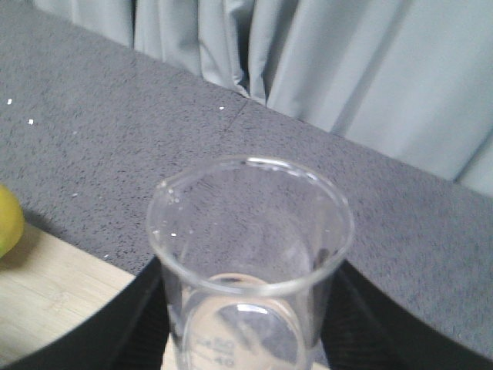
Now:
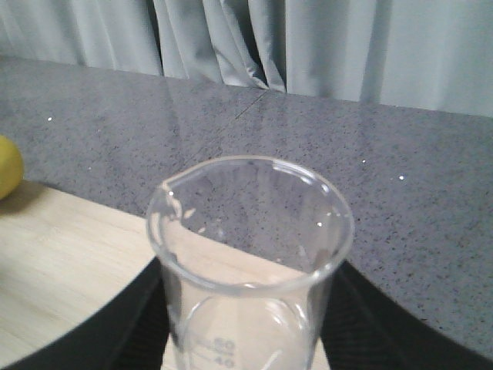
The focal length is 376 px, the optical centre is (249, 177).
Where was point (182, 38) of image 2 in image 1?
[167, 24]
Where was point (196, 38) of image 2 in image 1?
[181, 27]
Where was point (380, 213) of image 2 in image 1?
hidden
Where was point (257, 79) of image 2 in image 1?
[241, 87]
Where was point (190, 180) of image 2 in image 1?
moved
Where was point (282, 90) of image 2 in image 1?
[262, 103]
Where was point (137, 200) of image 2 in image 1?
[135, 247]
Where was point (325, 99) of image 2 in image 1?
[302, 124]
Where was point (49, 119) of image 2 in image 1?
[9, 101]
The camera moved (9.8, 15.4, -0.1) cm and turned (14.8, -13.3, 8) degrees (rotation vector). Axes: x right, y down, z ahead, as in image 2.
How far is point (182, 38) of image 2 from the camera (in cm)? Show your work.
In image 1: (167, 24)
Lens distortion: small
With the camera's turn undone = (167, 24) rotated by (-14.8, 13.3, -8) degrees = (246, 137)
Shift in y = 137 − 38 = 99 px
Pixels from centre = 137 − 177 = -40 px
Depth = (focal length × move down − pixels from centre × move ahead) / shift = (376 × 15.4 − (-40) × (-0.1)) / 99 = (5790.4 − 4) / 99 = 5786.4 / 99 = 58.4 cm
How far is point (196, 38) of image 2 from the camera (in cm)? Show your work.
In image 1: (181, 27)
Lens distortion: small
With the camera's turn undone = (181, 27) rotated by (-14.8, 13.3, -8) degrees = (259, 137)
Shift in y = 137 − 38 = 99 px
Pixels from centre = 137 − 177 = -40 px
Depth = (focal length × move down − pixels from centre × move ahead) / shift = (376 × 15.4 − (-40) × (-0.1)) / 99 = (5790.4 − 4) / 99 = 5786.4 / 99 = 58.4 cm
